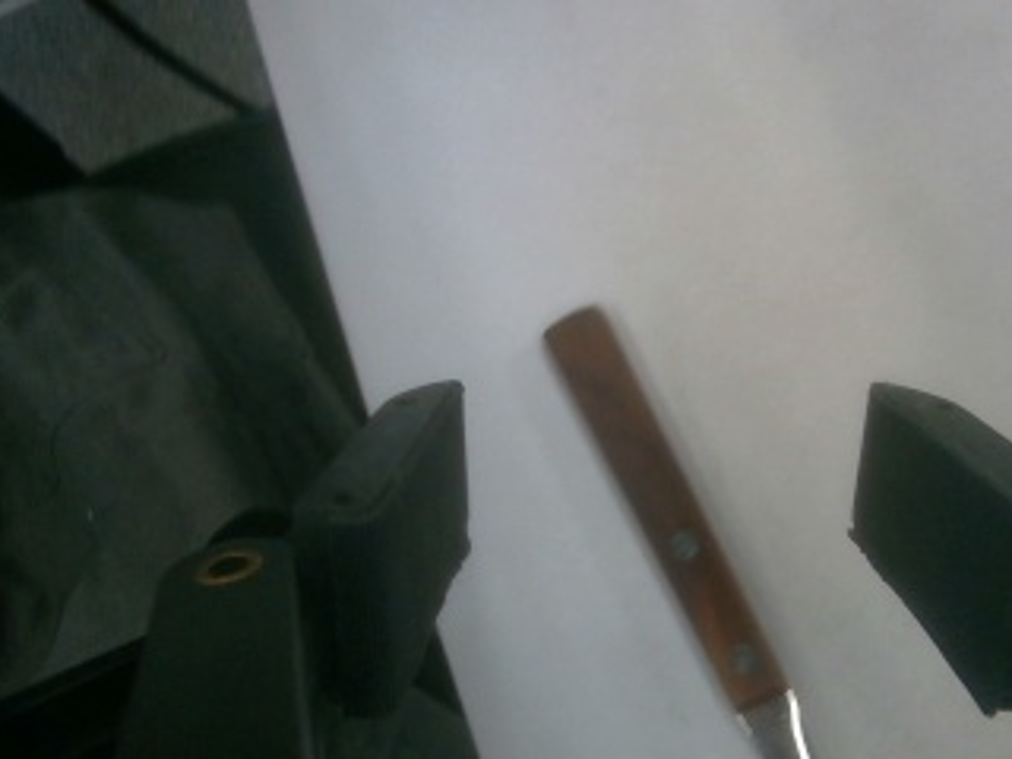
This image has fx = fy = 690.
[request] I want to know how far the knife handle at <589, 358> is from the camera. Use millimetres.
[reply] 175
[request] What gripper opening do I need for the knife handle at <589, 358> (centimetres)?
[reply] 1.5
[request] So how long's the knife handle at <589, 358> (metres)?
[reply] 0.102
